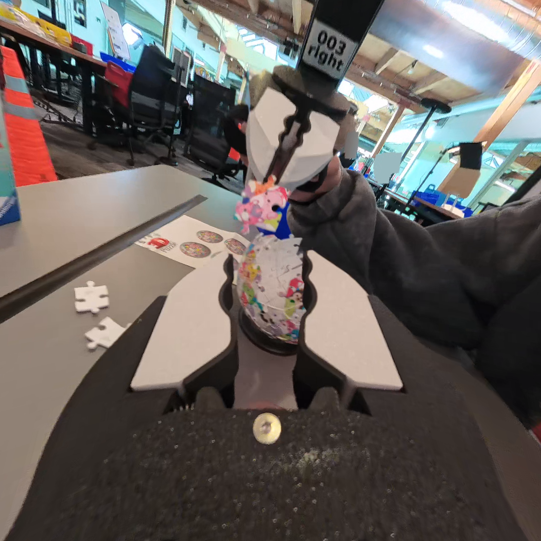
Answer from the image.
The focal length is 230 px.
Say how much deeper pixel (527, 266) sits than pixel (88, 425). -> 24.9 cm
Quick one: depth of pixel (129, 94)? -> 211.4 cm
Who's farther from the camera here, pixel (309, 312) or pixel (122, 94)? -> pixel (122, 94)
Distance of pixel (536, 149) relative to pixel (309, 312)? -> 652.1 cm
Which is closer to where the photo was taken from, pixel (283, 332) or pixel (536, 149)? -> pixel (283, 332)
